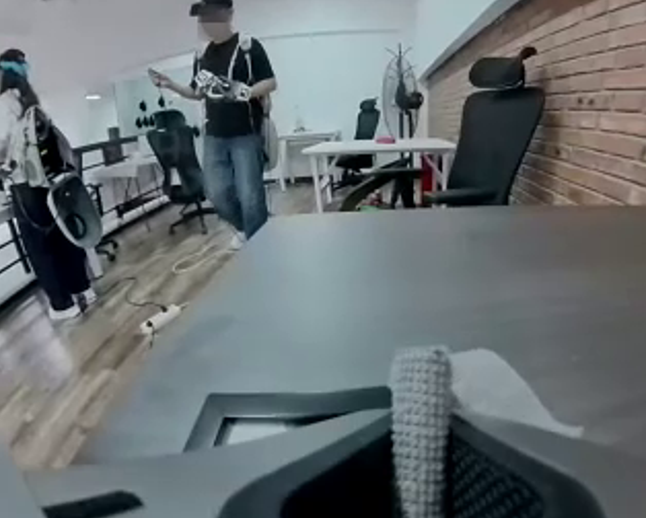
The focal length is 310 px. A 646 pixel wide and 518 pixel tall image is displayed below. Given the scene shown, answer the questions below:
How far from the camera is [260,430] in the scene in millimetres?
142

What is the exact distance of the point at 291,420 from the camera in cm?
14.4

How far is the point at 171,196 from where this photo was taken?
10.090ft

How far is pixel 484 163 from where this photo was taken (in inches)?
43.91

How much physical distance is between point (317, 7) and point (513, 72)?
13.508ft

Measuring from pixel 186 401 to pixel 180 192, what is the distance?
3.26 m

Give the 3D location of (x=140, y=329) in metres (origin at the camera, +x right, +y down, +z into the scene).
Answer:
(-1.028, 0.382, 1.709)

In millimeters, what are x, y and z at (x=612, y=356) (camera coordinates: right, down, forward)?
(175, 64, 134)

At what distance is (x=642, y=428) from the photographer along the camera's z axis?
0.289 ft

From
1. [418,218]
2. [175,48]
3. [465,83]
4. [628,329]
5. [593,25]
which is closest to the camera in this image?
[628,329]

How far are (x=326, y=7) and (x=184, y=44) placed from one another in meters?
2.24

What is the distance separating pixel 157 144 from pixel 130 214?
1.37 m

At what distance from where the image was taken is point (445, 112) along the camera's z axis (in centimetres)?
271.7

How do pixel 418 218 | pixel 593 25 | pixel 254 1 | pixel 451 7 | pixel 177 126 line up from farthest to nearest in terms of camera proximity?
pixel 254 1 → pixel 177 126 → pixel 451 7 → pixel 593 25 → pixel 418 218

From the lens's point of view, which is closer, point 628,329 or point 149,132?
point 628,329

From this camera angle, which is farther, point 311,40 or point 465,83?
point 311,40

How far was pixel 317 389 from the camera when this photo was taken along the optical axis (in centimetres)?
17.1

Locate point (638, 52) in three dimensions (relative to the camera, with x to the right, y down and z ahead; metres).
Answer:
(0.721, -0.531, 0.412)

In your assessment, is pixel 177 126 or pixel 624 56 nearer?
pixel 624 56

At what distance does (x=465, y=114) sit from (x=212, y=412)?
1549 mm

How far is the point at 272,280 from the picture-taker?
0.31m

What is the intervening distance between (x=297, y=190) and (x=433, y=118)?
217.0 cm

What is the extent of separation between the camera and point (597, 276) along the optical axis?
215mm
